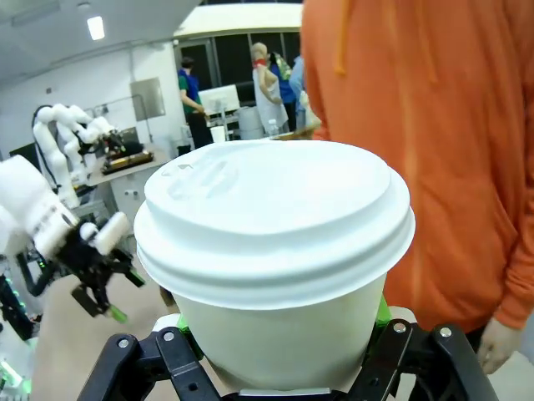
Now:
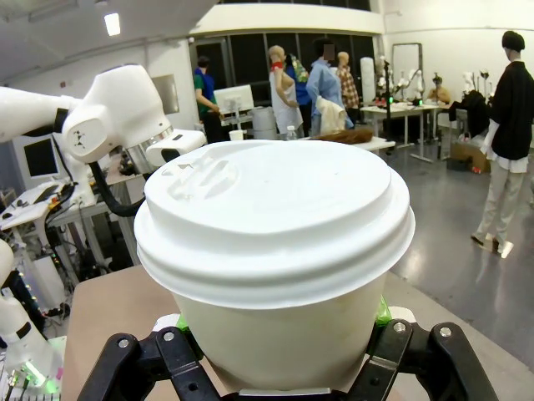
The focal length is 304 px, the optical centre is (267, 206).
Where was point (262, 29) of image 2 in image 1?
[246, 30]
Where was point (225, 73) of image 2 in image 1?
[210, 74]
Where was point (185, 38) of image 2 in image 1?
[170, 40]
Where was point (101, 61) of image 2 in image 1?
[86, 66]
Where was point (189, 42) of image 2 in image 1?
[174, 44]
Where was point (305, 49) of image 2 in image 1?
[290, 48]
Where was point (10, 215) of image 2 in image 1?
out of view
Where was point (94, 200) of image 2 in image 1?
[78, 203]
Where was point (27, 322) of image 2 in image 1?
[2, 319]
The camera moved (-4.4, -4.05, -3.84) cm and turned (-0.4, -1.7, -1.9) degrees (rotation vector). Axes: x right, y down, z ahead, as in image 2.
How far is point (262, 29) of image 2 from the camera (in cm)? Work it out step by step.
In image 1: (246, 30)
Lens distortion: too large to triangulate
Depth ≈ 578.9 cm
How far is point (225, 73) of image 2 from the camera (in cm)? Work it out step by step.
In image 1: (210, 74)
Lens distortion: too large to triangulate
Depth ≈ 593.2 cm
